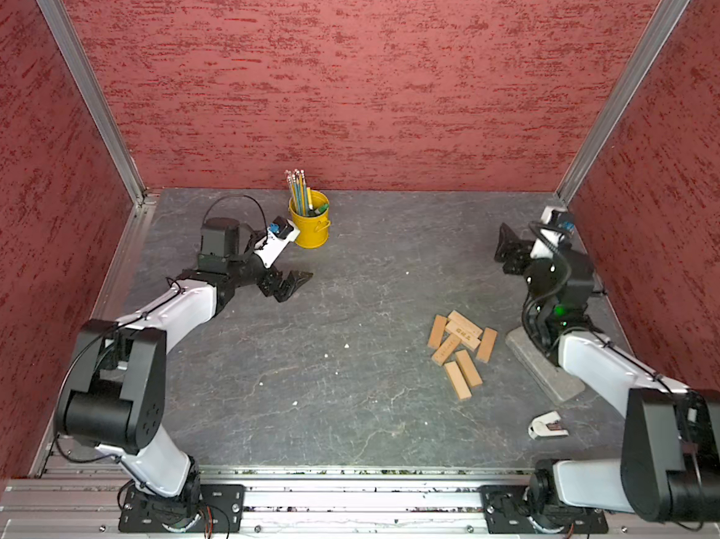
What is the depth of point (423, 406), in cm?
87.4
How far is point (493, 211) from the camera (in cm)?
120.5
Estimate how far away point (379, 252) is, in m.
1.11
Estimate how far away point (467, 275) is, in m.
1.07
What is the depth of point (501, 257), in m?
0.82
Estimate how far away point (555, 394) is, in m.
0.86
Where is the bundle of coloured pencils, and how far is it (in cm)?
(303, 199), 105.3 cm
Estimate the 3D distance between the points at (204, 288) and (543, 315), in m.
0.52
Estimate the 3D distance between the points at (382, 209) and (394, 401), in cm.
51.6
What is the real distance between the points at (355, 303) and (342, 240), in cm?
18.8
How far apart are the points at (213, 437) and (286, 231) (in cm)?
41.2
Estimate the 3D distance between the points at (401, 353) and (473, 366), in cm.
14.7
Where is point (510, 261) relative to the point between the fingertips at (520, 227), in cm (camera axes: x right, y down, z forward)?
-4.9, 6.2, -7.5
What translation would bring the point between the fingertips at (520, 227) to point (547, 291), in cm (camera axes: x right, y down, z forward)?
-3.0, 10.3, -17.2
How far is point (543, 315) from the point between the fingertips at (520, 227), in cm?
22.5
